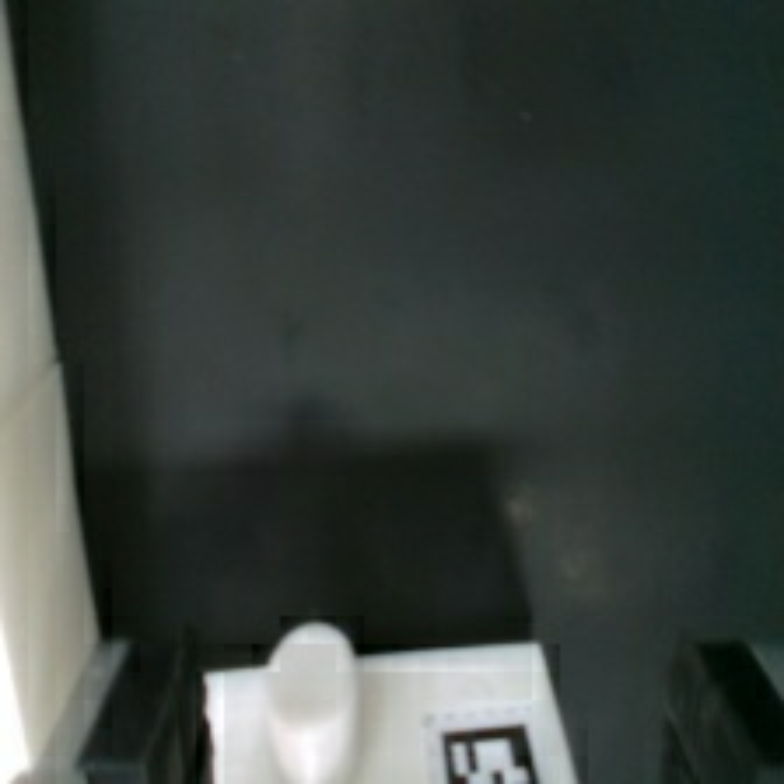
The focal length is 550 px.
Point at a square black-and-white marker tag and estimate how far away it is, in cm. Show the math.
Location: (491, 743)
Edges: (428, 745), (526, 745)
Span in pixels = 526 - 428 = 98 px
Physical span: about 2.3 cm
Depth = focal length * physical span / span in pixels = 550 * 2.3 / 98 = 12.9 cm
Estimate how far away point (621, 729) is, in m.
0.157
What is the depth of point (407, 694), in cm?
13.7
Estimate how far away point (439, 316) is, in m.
0.128
